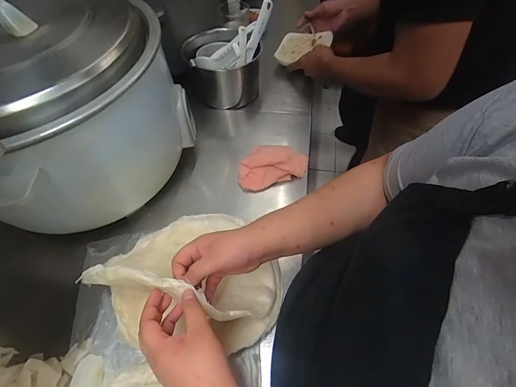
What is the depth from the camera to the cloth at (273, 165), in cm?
61.9
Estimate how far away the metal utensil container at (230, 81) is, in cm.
75.2
